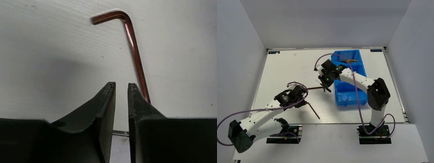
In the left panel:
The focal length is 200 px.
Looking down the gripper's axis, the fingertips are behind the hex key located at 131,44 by 0.08 meters.
